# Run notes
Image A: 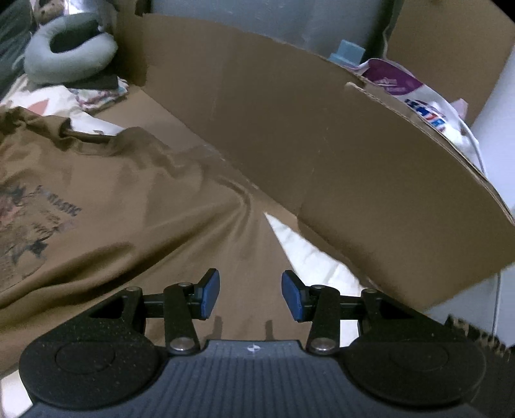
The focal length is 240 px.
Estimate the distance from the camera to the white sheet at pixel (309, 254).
294 mm

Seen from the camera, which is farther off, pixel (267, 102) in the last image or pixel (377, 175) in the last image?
Pixel (267, 102) in the last image

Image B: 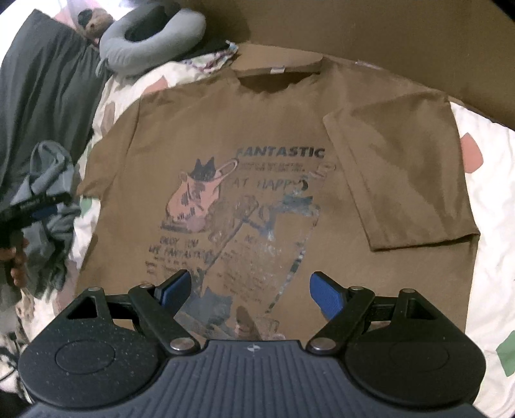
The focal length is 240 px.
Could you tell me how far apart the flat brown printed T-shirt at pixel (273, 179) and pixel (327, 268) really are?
121 mm

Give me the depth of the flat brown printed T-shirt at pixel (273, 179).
282 mm

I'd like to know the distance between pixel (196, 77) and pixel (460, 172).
507 mm

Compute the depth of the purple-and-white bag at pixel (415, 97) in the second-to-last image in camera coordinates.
203 mm

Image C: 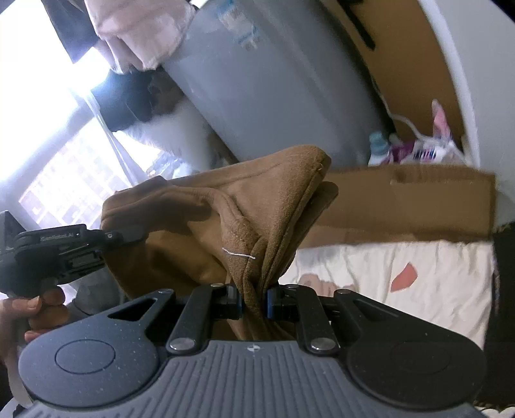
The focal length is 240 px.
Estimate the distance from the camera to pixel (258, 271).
118 mm

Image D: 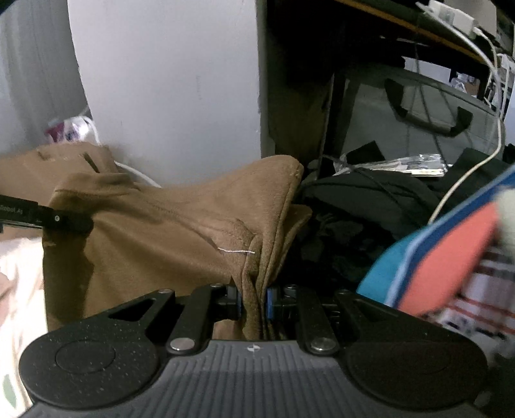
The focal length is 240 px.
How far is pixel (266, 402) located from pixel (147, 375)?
28 mm

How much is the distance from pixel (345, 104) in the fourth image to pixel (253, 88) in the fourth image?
254 mm

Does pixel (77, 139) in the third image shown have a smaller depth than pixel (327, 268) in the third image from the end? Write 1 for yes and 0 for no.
0

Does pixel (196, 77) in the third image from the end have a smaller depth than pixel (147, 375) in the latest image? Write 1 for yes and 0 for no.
0

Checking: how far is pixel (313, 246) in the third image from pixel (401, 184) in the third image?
397 mm

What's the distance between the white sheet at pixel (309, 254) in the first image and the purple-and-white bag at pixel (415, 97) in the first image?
238 mm

